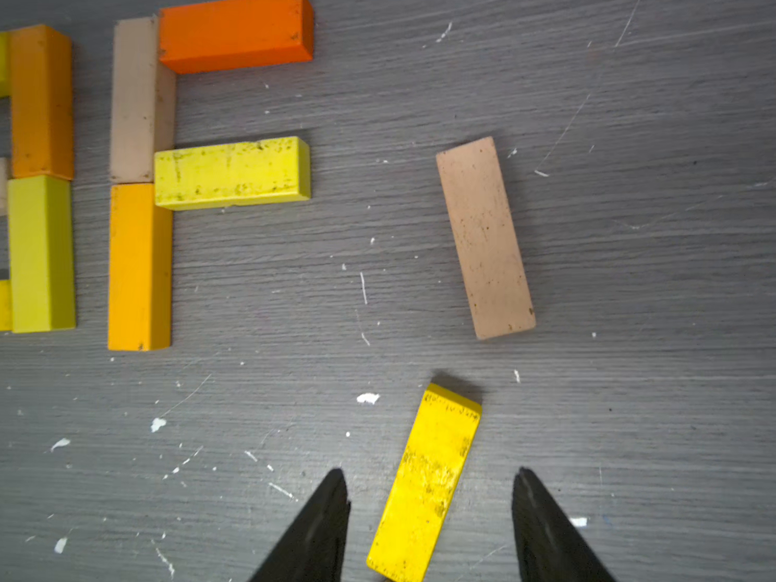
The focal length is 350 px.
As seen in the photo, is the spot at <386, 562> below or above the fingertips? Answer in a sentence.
In the photo, the spot at <386, 562> is below the fingertips.
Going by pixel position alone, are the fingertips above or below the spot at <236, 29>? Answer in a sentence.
The fingertips appear below the spot at <236, 29> in the picture.
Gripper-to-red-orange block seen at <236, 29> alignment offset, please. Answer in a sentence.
To face the red-orange block seen at <236, 29> head-on, the hand should translate 117 millimeters left and 120 millimeters up.
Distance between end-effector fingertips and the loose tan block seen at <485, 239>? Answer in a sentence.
Distance from the claw tips to the loose tan block seen at <485, 239> is estimated at 107 millimeters.
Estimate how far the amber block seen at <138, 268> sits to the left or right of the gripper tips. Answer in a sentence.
To line the gripper up with the amber block seen at <138, 268>, it needs to move 179 millimeters left.
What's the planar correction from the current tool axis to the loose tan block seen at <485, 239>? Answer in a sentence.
The alignment correction needed for the loose tan block seen at <485, 239> in the gripper frame is 21 millimeters right and 30 millimeters up.
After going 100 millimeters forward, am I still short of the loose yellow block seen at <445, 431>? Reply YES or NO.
NO
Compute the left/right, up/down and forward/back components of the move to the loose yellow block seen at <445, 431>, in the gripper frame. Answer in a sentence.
In the end effector's own frame, reaching the loose yellow block seen at <445, 431> takes a move of 2 millimeters right, 50 millimeters down and 63 millimeters forward.
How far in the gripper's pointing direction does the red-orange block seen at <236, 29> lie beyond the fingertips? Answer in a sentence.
Moving straight along its axis, the tool tip reaches the level of the red-orange block seen at <236, 29> after 174 millimeters.
